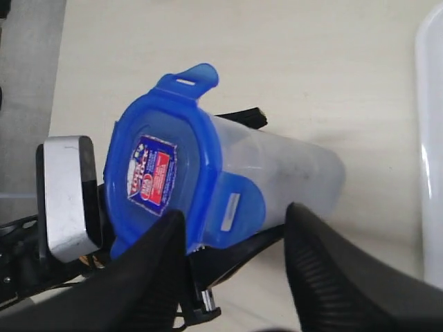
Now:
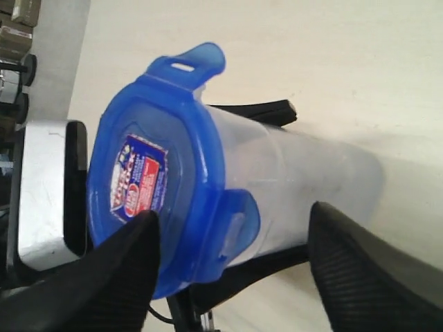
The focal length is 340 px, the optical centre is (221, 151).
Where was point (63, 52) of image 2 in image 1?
[29, 82]
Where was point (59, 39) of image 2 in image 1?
[24, 69]
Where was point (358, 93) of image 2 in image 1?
[313, 96]
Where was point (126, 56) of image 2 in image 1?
[103, 80]
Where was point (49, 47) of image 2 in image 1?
[14, 77]
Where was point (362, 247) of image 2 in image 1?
on the gripper
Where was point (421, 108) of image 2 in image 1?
[364, 104]
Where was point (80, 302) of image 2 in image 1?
on the gripper
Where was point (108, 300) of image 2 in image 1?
on the gripper
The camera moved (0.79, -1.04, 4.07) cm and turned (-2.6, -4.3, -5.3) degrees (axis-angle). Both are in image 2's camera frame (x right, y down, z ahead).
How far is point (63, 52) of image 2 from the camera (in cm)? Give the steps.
In image 1: (29, 82)
Lens distortion: small
Without the rotation = (29, 82) rotated by (2.6, 4.3, 5.3) degrees = (67, 53)
Disparity in x = 67 - 63 = 4 px, too small to triangulate
Estimated depth ≈ 205.8 cm
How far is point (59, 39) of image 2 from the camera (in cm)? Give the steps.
In image 1: (24, 69)
Lens distortion: small
Without the rotation = (24, 69) rotated by (2.6, 4.3, 5.3) degrees = (63, 40)
Disparity in x = 63 - 59 = 4 px, too small to triangulate
Estimated depth ≈ 211.5 cm
